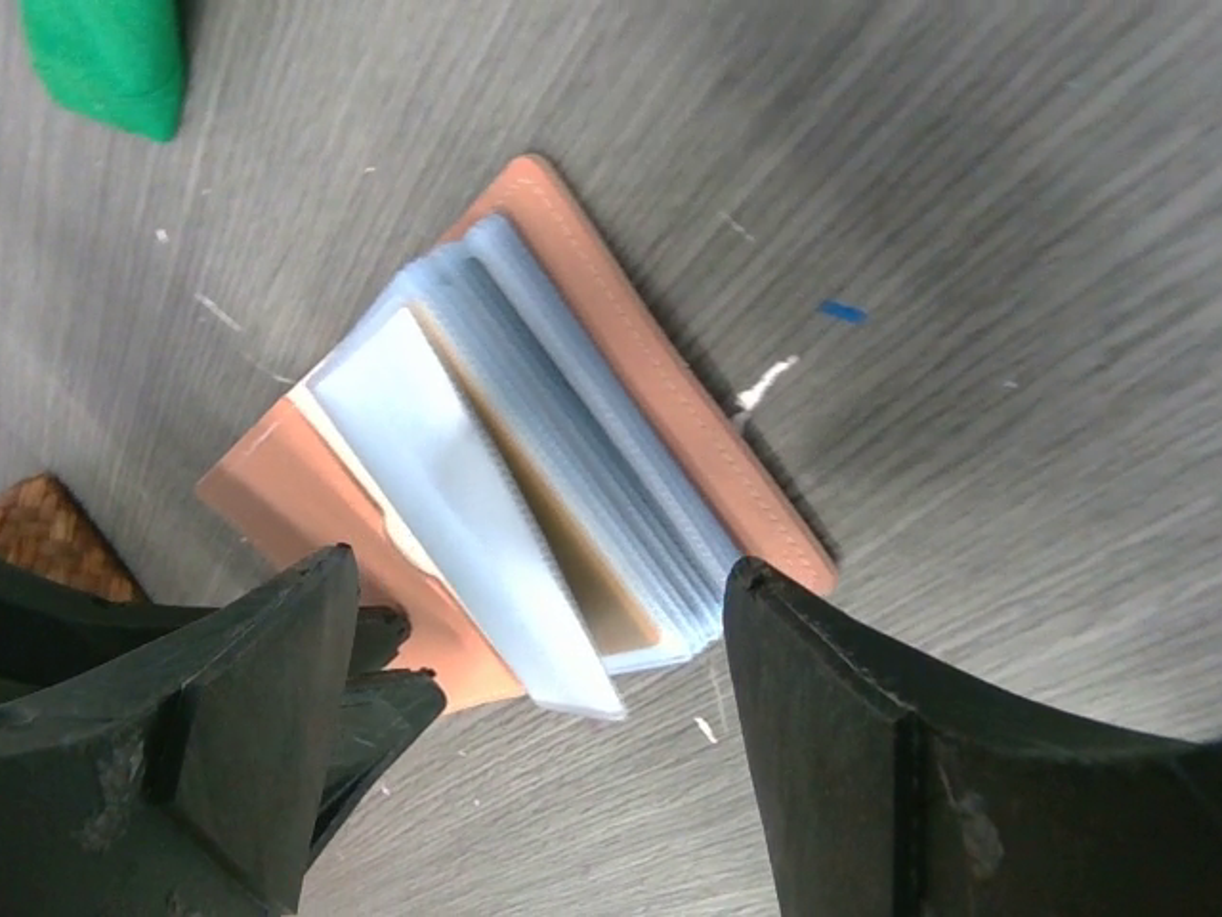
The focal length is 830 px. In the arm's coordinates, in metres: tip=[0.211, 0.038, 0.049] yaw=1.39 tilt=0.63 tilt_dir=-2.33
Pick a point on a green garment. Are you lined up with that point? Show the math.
Green garment: at (105, 42)
Going straight down, the gripper lands at: (590, 515)
Gap right in the picture ≈ -0.116 m
Gap up in the picture ≈ 0.080 m
Picture right, in the arm's axes = (cos(yaw), sin(yaw)) = (cos(1.39), sin(1.39)) = (0.180, 0.984)
Picture up, in the arm's axes = (-sin(yaw), cos(yaw)) = (-0.984, 0.180)
Move = gap right × picture right + gap up × picture up = -0.116 × (0.180, 0.984) + 0.080 × (-0.984, 0.180) = (-0.100, -0.100) m
Target = tip + move = (0.211, 0.038) + (-0.100, -0.100) = (0.111, -0.062) m
Length of the move = √((-0.100)² + (-0.100)²) = 0.141 m
Lined up (within 0.02 m)? 0.141 ≥ 0.02, so no
